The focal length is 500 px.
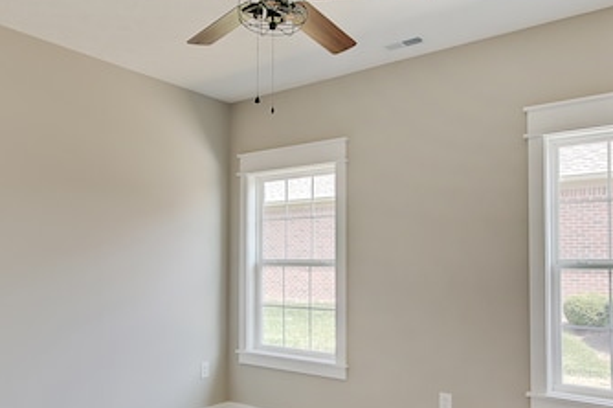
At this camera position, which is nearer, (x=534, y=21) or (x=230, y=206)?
(x=534, y=21)

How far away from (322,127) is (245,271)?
1.40m

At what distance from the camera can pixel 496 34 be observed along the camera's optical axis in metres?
3.17

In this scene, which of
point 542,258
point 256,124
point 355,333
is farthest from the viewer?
point 256,124

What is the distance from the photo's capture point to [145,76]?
3925 mm

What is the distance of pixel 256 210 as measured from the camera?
4440 mm

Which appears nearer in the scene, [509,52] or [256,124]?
[509,52]

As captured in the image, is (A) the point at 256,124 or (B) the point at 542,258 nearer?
(B) the point at 542,258

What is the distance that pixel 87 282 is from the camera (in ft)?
11.2

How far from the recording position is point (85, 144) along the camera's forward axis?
351 cm

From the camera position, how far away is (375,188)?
3.61m

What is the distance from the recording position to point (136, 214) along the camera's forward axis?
3768 millimetres

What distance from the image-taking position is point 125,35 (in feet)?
10.7

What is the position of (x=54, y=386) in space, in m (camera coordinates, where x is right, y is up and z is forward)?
(-1.62, -1.18, 3.16)

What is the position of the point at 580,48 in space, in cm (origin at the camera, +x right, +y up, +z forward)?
(156, 87, 288)

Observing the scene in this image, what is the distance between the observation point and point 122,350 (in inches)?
140

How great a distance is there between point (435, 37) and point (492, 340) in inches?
75.9

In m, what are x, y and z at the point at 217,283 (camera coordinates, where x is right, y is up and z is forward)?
(-0.77, -0.71, 4.32)

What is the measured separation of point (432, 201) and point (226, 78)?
72.8 inches

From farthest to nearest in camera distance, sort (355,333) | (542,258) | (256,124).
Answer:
(256,124), (355,333), (542,258)

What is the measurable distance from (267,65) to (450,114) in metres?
1.35

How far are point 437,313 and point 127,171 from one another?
7.97 ft

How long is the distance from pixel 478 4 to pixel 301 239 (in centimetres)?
213
